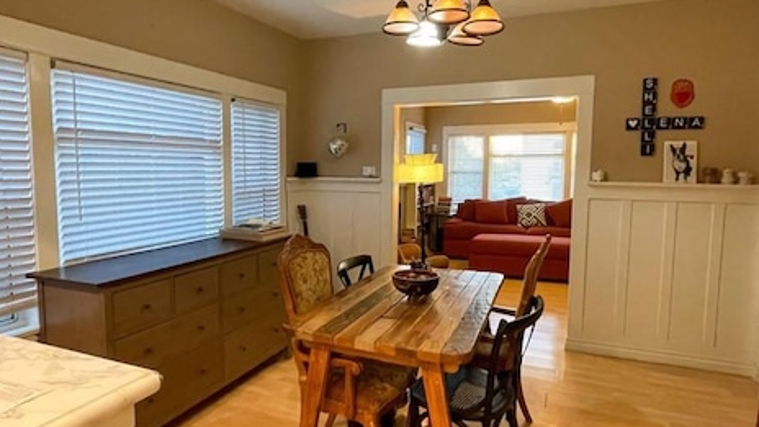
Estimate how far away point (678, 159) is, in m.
3.31
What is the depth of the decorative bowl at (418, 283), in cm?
236.7
